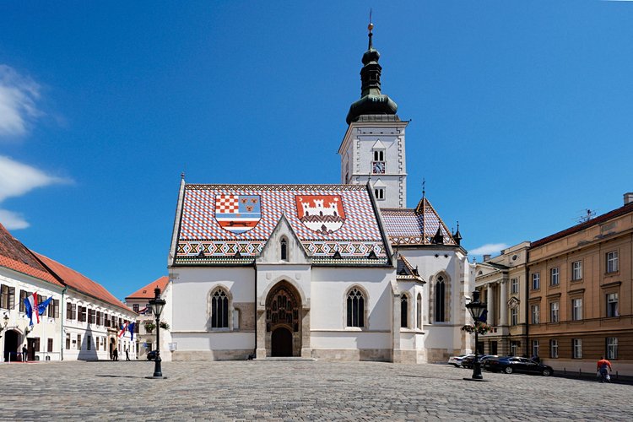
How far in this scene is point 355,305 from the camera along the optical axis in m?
44.6

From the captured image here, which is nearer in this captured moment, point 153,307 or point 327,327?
point 153,307

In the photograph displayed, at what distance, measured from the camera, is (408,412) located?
13953 mm

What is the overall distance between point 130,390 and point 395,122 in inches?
2038

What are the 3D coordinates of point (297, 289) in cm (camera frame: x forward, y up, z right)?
(4297, -551, -134)

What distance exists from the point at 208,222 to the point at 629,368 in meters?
29.8

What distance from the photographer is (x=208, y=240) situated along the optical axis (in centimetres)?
4509

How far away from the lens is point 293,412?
13.6 meters

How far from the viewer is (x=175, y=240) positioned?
44.5m

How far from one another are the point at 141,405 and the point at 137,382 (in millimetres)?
7251

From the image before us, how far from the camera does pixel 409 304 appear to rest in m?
45.7

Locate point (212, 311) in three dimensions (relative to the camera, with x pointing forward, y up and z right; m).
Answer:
(43.56, -7.15, -7.45)

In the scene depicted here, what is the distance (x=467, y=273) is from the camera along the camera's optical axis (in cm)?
4950

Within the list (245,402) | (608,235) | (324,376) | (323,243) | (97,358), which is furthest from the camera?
(97,358)

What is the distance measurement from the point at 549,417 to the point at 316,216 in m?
34.8

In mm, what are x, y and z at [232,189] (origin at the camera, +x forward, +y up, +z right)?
(50000, 1766, -6891)

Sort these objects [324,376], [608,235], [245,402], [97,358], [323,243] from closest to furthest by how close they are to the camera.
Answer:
[245,402]
[324,376]
[608,235]
[323,243]
[97,358]

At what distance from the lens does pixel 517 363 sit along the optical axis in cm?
3631

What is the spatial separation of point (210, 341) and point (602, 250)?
2702 cm

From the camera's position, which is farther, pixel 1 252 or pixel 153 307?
pixel 1 252

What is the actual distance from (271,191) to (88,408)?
1443 inches

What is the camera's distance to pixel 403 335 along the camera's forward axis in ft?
146

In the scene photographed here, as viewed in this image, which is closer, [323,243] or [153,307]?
[153,307]
